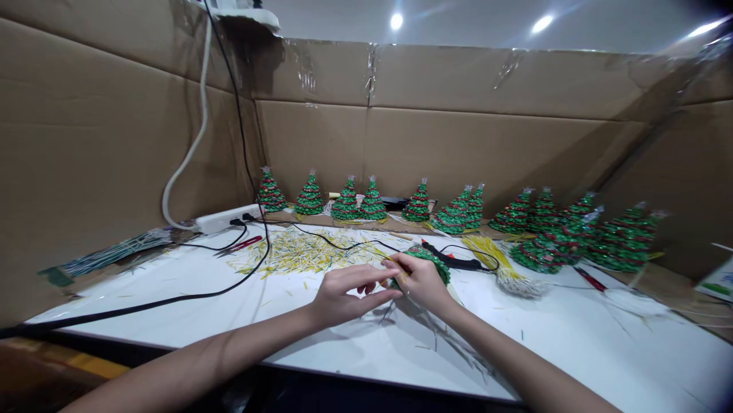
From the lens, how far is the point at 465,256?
1.485 ft

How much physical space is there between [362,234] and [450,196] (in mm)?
384

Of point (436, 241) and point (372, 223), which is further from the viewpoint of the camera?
point (372, 223)

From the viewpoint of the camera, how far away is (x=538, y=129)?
0.52 metres

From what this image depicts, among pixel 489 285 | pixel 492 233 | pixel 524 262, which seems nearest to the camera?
pixel 489 285

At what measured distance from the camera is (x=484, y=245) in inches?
18.70

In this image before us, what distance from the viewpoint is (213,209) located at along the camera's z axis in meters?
0.48

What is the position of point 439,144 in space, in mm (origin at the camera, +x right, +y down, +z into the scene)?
(240, -268, 573)

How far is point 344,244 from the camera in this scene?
0.46m

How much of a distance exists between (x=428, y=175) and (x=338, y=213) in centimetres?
36.0

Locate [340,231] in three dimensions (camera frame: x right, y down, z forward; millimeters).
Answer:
(-73, 94, 536)

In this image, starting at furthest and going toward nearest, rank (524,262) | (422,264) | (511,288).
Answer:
(524,262)
(511,288)
(422,264)

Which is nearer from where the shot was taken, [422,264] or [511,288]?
[422,264]

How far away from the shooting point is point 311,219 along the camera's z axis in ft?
1.91

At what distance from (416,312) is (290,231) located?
393mm

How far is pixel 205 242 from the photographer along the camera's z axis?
442 mm

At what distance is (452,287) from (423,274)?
155mm

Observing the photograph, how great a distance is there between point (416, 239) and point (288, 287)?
1.154 ft

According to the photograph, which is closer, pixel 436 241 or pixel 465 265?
pixel 465 265

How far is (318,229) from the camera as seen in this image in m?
0.53

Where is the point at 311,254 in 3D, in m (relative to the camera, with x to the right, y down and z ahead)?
(-0.122, 0.140, 0.409)

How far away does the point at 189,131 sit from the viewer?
39.4 centimetres

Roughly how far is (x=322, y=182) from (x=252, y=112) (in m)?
0.34
